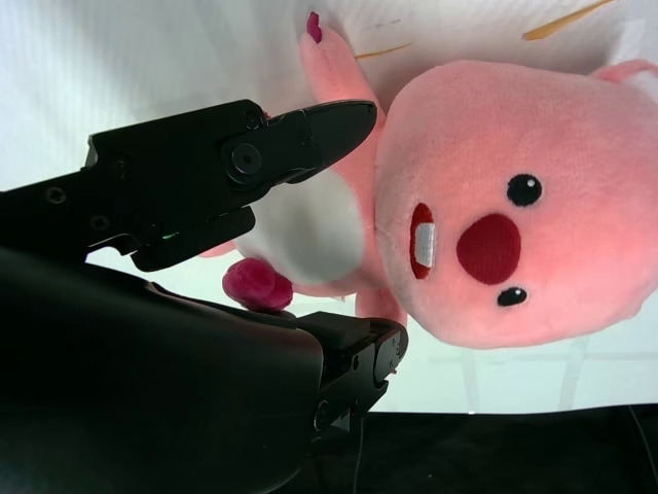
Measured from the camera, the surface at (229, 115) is 8.6 centimeters away.
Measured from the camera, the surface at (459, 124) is 13.4 centimeters away.
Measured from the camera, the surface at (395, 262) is 14.9 centimeters away.
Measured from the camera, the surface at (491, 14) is 16.6 centimeters away.
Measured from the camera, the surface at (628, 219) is 12.5 centimeters away.
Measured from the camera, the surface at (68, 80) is 20.7 centimeters away.
